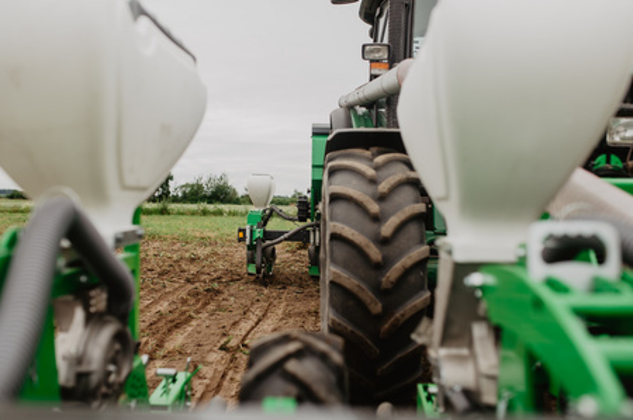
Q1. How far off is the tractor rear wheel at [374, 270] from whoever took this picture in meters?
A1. 4.94 m.

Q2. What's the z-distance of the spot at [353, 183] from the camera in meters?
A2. 5.22 m.

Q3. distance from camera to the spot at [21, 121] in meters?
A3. 4.26 m.

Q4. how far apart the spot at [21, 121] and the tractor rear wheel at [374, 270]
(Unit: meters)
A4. 2.41 m.

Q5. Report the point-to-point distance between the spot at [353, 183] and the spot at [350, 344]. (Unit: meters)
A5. 1.14 m.

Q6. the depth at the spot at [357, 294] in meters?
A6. 4.89 m.

